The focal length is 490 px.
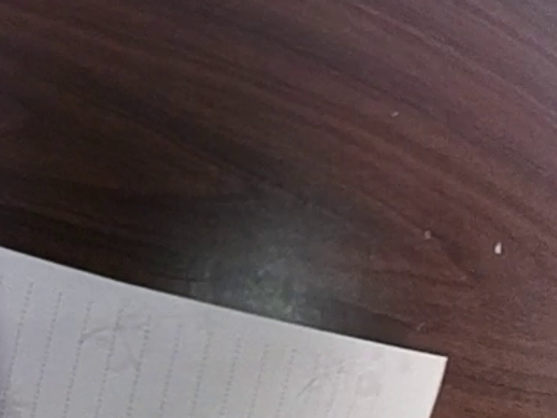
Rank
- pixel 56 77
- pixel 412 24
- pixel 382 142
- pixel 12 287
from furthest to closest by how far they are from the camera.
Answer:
1. pixel 412 24
2. pixel 382 142
3. pixel 56 77
4. pixel 12 287

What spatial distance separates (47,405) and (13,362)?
1.6 centimetres

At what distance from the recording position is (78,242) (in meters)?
0.142

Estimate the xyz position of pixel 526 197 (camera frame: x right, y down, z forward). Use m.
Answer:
(0.115, -0.006, 0.209)

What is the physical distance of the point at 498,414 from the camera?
180 millimetres

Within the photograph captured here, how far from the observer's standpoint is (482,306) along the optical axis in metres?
0.187

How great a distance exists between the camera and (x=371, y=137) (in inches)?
7.31

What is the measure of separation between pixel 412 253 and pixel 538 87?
0.420ft

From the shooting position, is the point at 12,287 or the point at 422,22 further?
the point at 422,22

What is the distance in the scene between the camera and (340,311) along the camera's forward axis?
16.6 centimetres

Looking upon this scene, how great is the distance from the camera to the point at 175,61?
166 mm

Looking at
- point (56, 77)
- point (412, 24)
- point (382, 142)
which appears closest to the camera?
point (56, 77)

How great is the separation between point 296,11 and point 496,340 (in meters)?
0.156

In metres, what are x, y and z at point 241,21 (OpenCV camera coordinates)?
(-0.013, -0.071, 0.178)

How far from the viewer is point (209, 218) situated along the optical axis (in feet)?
0.518

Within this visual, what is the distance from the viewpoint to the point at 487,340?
0.185m

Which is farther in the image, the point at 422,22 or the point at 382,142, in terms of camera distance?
the point at 422,22

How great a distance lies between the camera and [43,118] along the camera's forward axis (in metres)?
0.146

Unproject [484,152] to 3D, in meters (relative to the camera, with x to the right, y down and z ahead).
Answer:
(0.091, -0.025, 0.205)

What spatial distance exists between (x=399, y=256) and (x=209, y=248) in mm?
70

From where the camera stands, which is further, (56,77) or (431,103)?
(431,103)

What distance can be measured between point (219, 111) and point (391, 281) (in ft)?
0.282

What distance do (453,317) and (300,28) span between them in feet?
0.416
